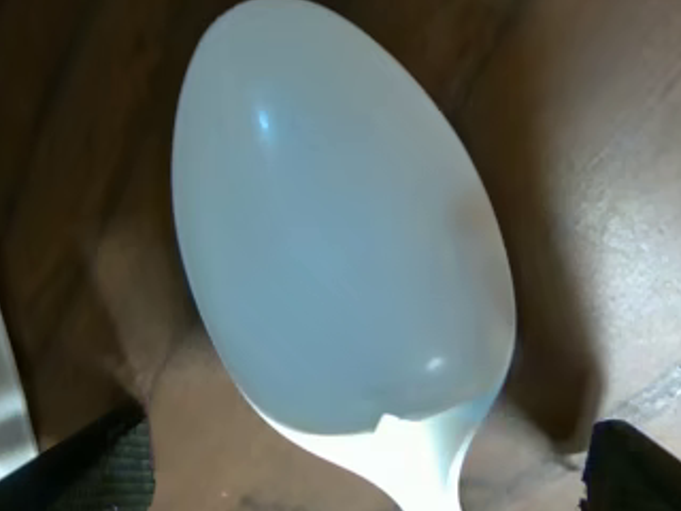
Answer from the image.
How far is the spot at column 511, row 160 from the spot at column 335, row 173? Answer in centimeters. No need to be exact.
2 cm

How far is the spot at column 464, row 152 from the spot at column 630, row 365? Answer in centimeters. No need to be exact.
4 cm

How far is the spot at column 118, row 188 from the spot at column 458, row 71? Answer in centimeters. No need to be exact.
4 cm

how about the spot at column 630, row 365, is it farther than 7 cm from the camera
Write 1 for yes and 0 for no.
1

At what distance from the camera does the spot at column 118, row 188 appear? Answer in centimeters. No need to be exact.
8 cm

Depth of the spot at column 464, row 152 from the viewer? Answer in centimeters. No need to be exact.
8 cm

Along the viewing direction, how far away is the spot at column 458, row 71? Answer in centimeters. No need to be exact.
7 cm

